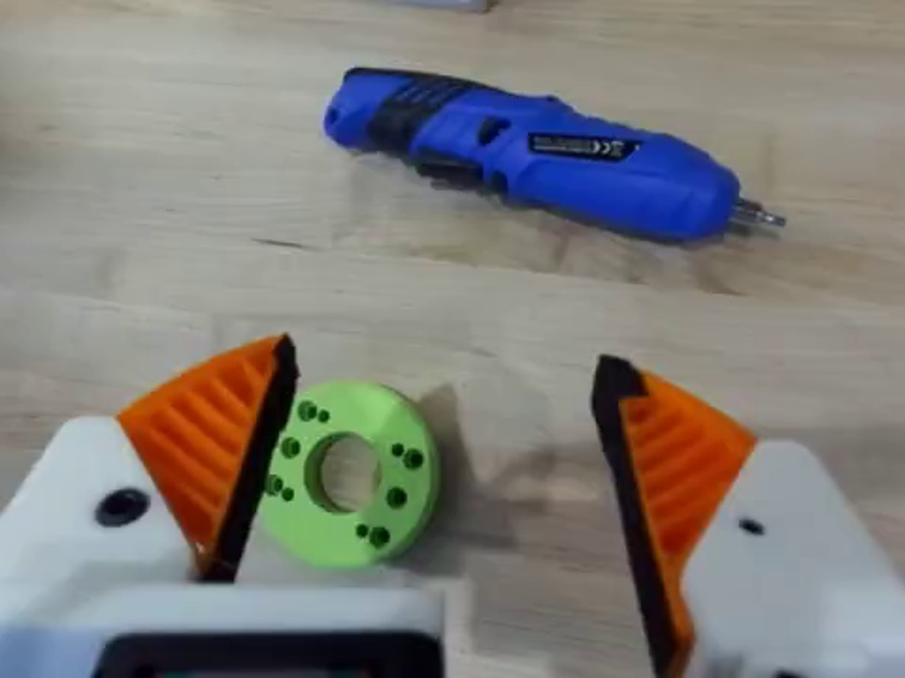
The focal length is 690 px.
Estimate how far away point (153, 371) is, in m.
0.371
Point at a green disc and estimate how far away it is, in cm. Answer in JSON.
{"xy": [336, 537], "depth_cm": 31.6}
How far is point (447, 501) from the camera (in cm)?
33.0
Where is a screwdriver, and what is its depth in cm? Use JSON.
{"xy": [500, 142], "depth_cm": 32.4}
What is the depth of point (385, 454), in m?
0.320
